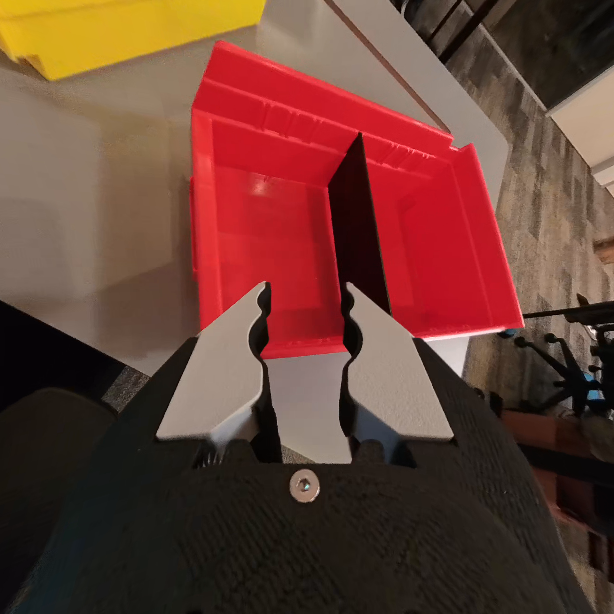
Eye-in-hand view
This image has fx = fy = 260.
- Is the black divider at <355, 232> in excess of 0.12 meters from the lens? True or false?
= True
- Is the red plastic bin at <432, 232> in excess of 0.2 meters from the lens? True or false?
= True
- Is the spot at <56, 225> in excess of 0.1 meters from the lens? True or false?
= True
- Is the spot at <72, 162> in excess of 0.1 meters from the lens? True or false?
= True
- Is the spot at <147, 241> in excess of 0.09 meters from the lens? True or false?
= True
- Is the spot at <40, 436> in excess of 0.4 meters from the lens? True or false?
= False
